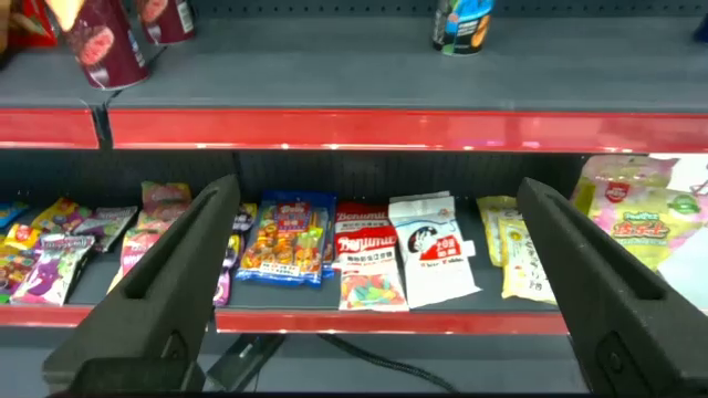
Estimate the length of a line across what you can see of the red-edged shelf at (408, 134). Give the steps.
Physical size ≈ 3.8 cm
Edges: (408, 111), (408, 150)
Apparent size = 150 - 111 = 39 px
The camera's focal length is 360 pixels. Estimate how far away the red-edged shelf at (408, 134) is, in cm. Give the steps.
Distance = focal length × physical size / apparent size = 360 × 3.8 / 39 = 35.1 cm
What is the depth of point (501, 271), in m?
0.713
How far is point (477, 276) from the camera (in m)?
0.703
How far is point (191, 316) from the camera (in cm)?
8.9
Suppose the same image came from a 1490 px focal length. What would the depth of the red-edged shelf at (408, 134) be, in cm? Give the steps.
Distance = focal length × physical size / apparent size = 1490 × 3.8 / 39 = 145.2 cm
